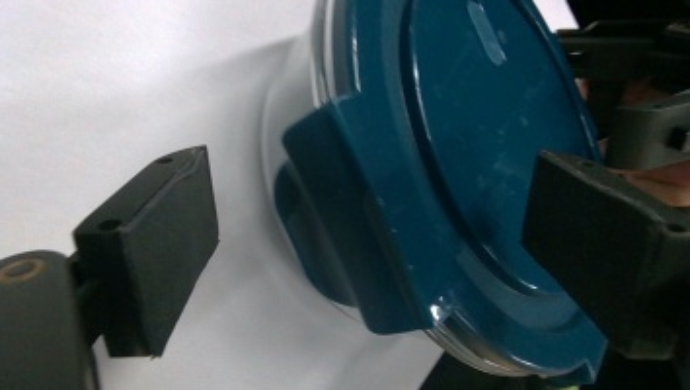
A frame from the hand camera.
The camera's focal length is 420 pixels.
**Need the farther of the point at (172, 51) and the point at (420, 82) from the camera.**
The point at (172, 51), I'd say.

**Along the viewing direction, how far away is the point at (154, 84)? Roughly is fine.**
Around 13cm.

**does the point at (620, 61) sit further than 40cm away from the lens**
no

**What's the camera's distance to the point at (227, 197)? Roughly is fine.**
Around 14cm.

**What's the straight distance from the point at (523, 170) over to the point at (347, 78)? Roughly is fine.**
roughly 7cm

